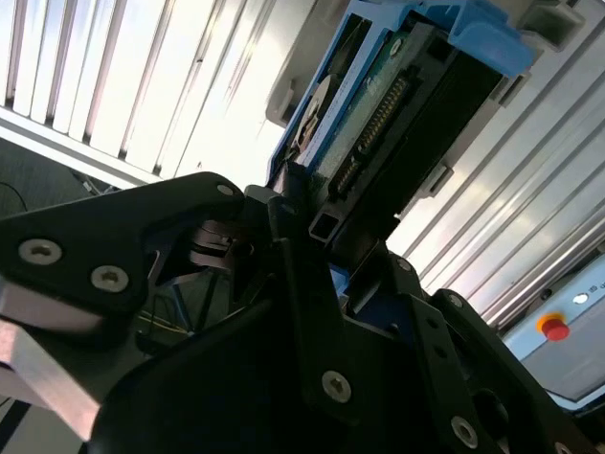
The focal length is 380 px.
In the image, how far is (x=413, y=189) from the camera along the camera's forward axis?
11.1 centimetres

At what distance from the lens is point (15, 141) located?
0.409m

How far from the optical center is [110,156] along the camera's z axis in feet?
1.380

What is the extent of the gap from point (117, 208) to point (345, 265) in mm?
72

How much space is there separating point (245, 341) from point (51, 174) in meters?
1.573

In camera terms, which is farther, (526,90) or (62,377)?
(526,90)

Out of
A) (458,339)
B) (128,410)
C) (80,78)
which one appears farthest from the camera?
(80,78)

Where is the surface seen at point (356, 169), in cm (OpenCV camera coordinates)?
(1.6, -1.7, 11.3)

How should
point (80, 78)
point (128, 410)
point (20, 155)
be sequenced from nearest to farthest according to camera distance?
1. point (128, 410)
2. point (80, 78)
3. point (20, 155)

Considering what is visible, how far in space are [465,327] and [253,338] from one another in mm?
70

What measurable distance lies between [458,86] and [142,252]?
0.278ft

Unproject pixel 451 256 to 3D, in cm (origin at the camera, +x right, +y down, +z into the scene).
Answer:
(19.3, 3.8, 49.2)

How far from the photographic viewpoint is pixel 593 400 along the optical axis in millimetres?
600

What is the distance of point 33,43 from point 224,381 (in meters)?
0.433

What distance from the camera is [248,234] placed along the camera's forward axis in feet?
0.377

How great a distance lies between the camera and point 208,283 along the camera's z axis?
151.0cm

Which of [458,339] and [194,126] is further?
[194,126]

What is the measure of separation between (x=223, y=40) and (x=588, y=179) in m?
0.429

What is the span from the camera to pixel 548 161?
0.421 metres

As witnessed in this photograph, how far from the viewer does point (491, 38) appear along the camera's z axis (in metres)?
0.086

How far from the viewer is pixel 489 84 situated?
0.308 ft

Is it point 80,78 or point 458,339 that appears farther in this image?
point 80,78

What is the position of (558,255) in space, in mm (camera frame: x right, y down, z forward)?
(333, 37, 490)
